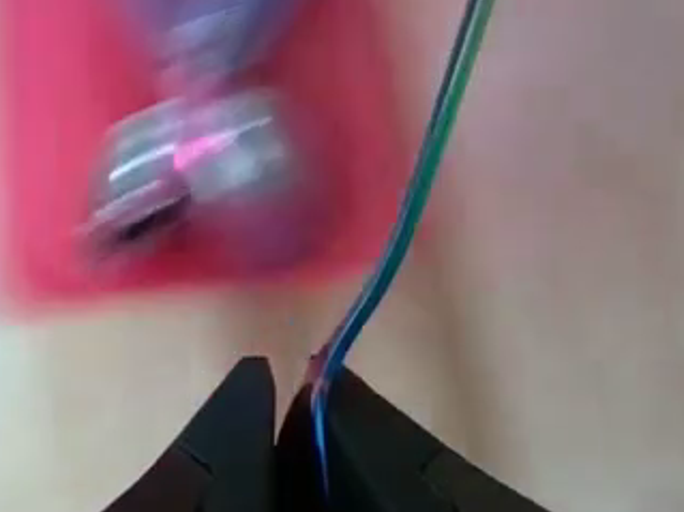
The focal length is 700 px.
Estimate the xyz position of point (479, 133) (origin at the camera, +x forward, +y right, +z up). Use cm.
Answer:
(22.7, 4.1, 3.8)

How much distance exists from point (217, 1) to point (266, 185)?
68 millimetres

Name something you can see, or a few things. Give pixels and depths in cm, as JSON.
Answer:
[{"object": "slim green-blue iridescent spoon", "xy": [427, 159], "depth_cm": 22.9}]

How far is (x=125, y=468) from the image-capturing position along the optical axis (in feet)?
0.813

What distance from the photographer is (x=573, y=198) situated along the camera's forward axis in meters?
0.220

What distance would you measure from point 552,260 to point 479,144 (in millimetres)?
42

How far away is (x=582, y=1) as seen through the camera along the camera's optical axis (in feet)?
0.730

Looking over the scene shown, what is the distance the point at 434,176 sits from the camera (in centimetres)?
22.9

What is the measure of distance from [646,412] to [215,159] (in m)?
0.152

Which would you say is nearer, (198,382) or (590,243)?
(590,243)

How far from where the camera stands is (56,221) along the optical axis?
26.0 cm

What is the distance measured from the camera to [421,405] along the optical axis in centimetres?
22.6

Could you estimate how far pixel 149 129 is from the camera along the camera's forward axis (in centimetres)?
24.0

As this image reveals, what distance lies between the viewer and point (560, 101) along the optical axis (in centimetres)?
22.2

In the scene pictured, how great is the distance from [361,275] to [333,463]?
15.4cm

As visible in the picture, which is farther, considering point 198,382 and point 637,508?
point 198,382

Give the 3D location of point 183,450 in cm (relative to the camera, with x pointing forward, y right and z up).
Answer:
(7.1, -1.7, -2.0)
